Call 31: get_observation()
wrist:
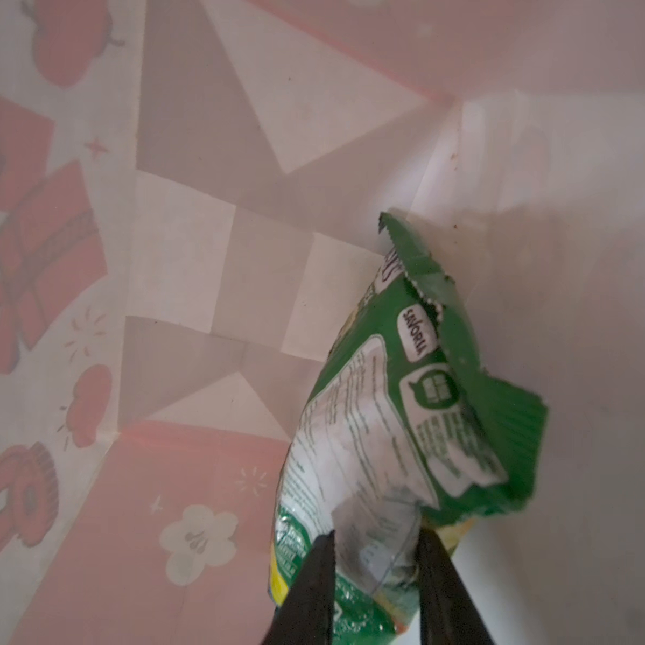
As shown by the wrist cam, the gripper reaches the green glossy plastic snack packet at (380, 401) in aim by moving up.
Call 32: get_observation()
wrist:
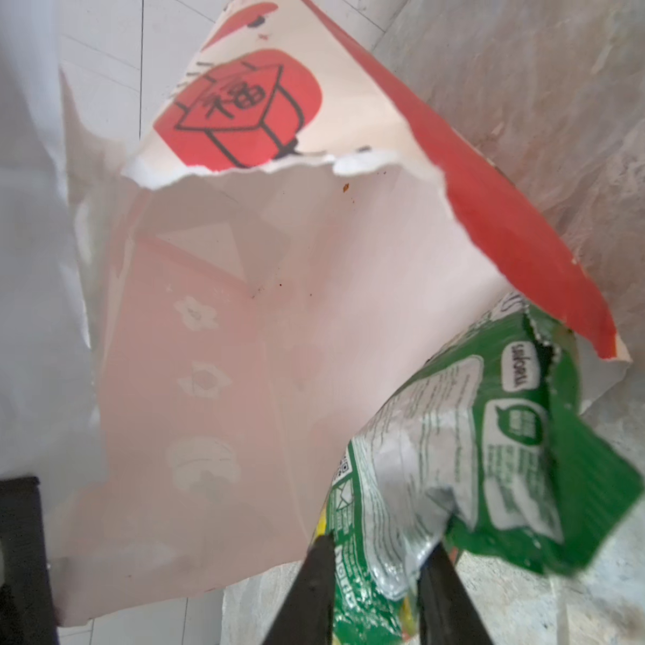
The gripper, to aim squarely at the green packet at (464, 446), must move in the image up.
